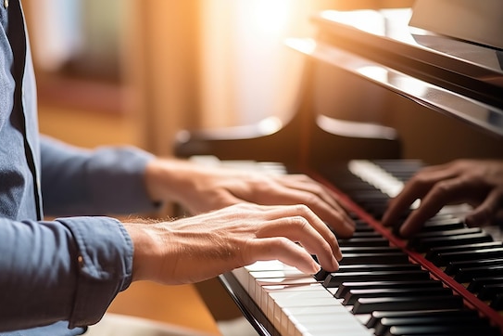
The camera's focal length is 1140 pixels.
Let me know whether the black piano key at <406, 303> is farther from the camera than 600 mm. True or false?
True.

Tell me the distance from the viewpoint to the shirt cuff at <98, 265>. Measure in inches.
I'd estimate 35.5 in.

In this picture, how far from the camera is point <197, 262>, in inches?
Maybe 37.3 in.

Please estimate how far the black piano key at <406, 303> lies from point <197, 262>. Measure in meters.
0.174 m

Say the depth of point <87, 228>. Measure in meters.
Looks like 0.912 m.

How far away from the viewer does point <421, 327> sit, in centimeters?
88.9 cm or so.

